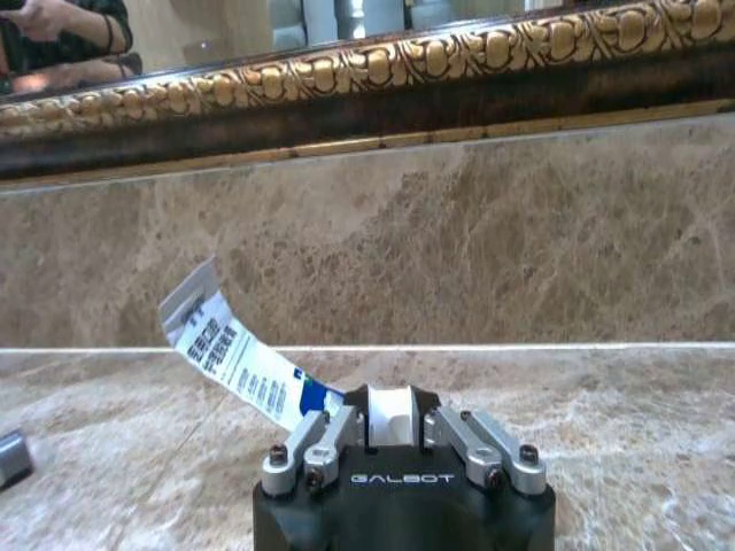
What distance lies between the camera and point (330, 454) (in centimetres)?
12.9

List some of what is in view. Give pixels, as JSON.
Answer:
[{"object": "white sachet", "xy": [237, 357]}]

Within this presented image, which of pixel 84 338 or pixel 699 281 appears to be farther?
pixel 84 338

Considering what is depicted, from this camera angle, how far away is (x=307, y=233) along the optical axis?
306 mm

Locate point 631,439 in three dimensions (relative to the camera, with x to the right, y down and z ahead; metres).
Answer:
(0.146, 0.065, 0.209)

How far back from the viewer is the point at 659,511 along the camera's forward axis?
17.4 cm

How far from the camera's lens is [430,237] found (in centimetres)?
28.9

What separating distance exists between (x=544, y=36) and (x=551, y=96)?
0.030 meters

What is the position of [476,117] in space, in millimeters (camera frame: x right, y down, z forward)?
(74, -89, 267)

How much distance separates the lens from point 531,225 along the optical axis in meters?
0.275

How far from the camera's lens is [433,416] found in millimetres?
180

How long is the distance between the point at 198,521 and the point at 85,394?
0.184 metres

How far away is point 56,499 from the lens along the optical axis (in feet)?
0.716

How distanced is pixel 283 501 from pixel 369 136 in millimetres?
215

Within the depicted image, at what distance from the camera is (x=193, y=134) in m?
0.301

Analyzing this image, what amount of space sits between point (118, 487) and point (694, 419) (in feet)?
1.110

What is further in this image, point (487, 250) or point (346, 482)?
point (487, 250)

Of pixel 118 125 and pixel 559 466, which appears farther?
pixel 118 125
